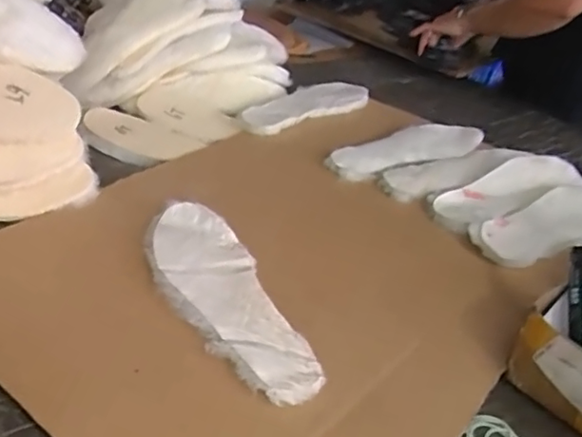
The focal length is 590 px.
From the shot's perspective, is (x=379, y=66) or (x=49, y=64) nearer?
(x=49, y=64)

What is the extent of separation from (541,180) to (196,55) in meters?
0.580

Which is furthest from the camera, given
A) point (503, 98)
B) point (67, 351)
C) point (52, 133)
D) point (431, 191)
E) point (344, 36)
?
point (344, 36)

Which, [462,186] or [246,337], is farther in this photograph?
[462,186]

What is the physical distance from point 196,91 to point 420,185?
421 millimetres

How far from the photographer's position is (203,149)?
0.874 m

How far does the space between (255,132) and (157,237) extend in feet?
1.051

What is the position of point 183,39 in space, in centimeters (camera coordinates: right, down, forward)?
(-18.3, -30.3, 100.3)

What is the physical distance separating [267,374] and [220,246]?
18.3cm

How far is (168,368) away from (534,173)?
0.600 meters

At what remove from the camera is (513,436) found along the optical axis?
52.7 centimetres

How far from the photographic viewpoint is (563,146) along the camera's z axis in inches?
44.63

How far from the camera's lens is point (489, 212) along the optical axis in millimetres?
768

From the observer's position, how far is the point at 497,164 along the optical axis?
2.864 feet

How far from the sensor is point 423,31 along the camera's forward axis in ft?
4.109

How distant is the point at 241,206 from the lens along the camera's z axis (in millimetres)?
897

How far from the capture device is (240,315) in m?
0.575

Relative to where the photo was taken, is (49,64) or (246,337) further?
(49,64)

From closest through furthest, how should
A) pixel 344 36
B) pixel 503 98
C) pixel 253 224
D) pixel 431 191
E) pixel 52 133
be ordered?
pixel 52 133 → pixel 431 191 → pixel 253 224 → pixel 503 98 → pixel 344 36

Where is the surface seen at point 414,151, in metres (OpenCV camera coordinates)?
(0.189, -0.103, 0.909)

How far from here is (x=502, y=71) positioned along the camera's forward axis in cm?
156.3

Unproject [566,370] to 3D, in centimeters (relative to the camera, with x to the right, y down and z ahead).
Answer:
(24.1, 13.4, 52.0)

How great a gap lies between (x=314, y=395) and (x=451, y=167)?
0.471 m
